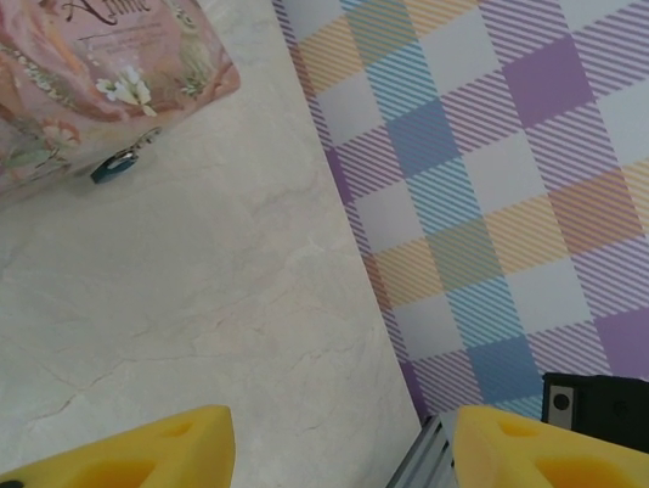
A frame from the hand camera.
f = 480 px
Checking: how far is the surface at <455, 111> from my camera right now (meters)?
Approx. 0.657 meters

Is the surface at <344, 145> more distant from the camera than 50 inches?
No

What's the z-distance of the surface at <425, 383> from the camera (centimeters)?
Approx. 72.4 centimeters

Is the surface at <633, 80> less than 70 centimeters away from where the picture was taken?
Yes

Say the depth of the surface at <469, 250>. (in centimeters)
Approx. 67.1 centimeters

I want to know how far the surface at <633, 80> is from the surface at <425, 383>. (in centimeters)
Approx. 49.2 centimeters

